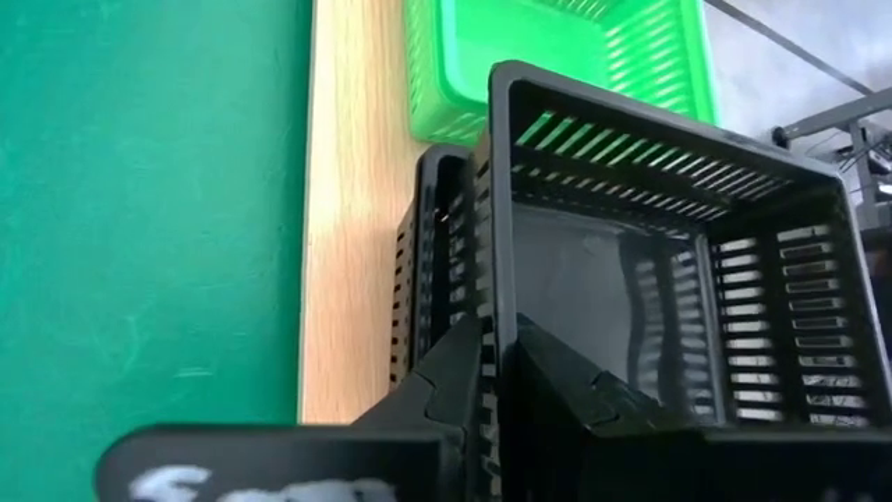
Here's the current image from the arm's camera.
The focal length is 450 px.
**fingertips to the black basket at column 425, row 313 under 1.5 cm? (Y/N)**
N.

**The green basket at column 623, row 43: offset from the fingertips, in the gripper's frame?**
Right by 8.7 cm; up by 7.8 cm; forward by 17.8 cm.

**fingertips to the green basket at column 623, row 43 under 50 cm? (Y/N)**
Y.

